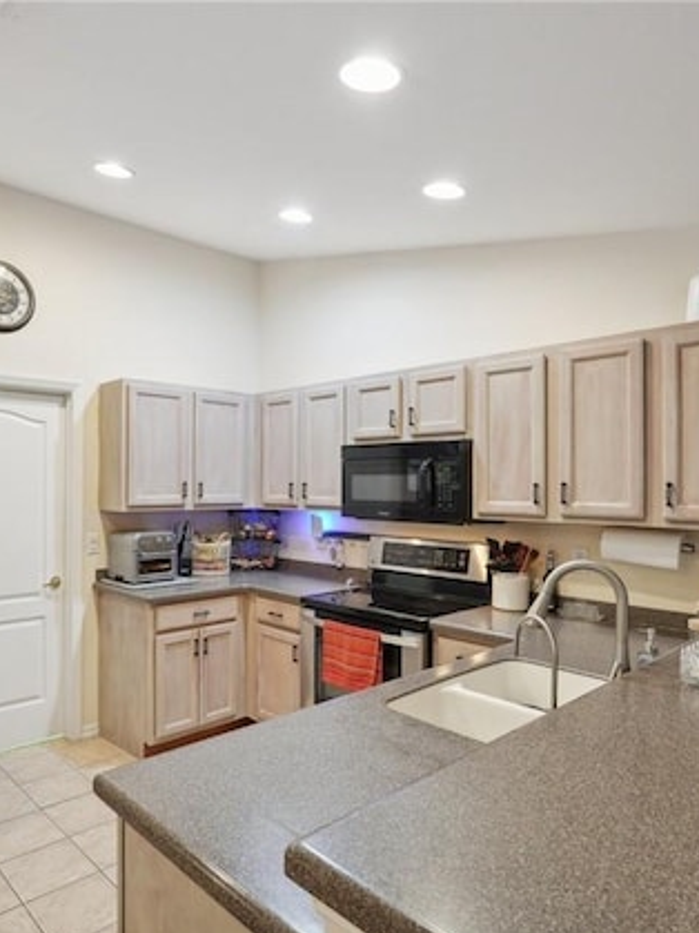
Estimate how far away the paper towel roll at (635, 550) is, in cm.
275.6
